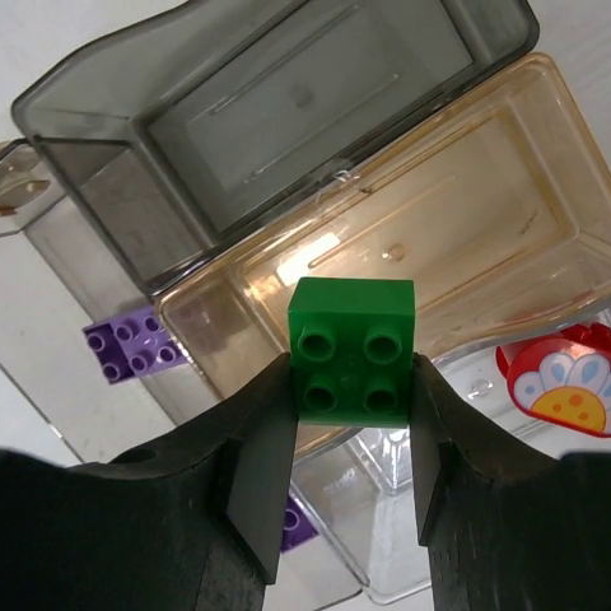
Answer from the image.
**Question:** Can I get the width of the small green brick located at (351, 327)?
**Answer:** 3.2 centimetres

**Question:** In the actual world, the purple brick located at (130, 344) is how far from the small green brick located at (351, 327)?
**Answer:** 15.8 centimetres

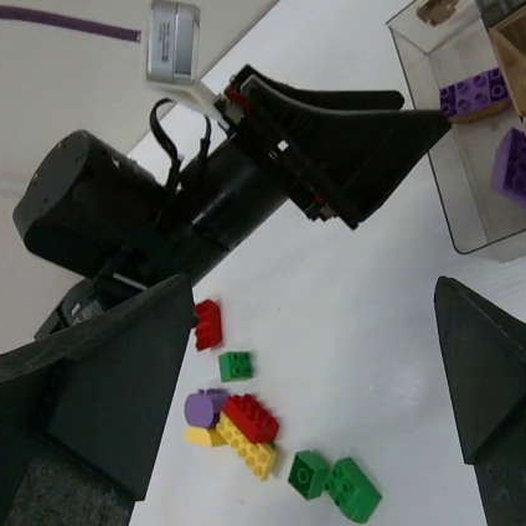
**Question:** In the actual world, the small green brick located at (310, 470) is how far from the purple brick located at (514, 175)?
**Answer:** 33.1 centimetres

